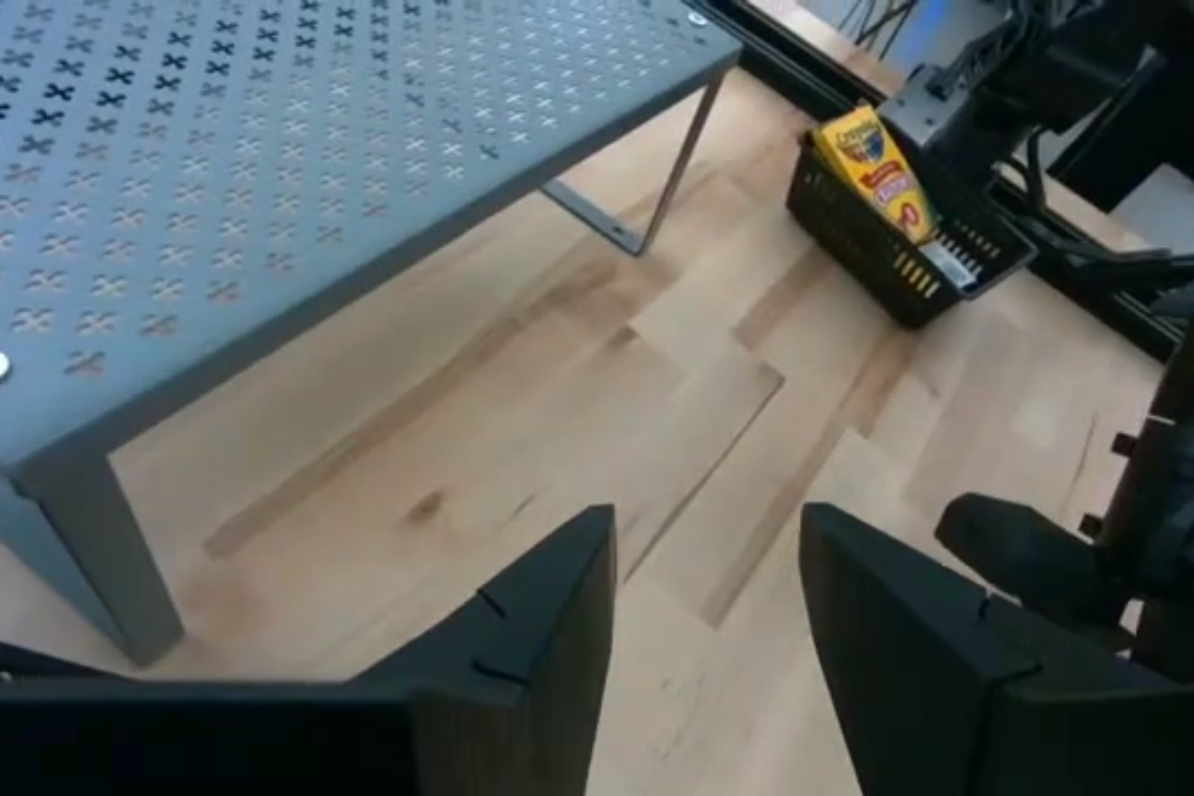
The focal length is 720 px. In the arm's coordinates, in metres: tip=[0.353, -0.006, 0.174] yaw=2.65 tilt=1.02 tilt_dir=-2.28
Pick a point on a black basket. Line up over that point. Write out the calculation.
Black basket: at (898, 275)
Where the gripper would land: (502, 755)
Gap right in the picture ≈ 0.213 m
Gap up in the picture ≈ 0.289 m
Picture right, in the arm's axes = (cos(yaw), sin(yaw)) = (cos(2.65), sin(2.65)) = (-0.882, 0.472)
Picture up, in the arm's axes = (-sin(yaw), cos(yaw)) = (-0.472, -0.882)
Move = gap right × picture right + gap up × picture up = 0.213 × (-0.882, 0.472) + 0.289 × (-0.472, -0.882) = (-0.324, -0.154) m
New position = tip + move = (0.353, -0.006) + (-0.324, -0.154) = (0.029, -0.160) m
Distance to move = √((-0.324)² + (-0.154)²) = 0.359 m
Lined up before the move (within 0.02 m)? 0.359 ≥ 0.02, so no
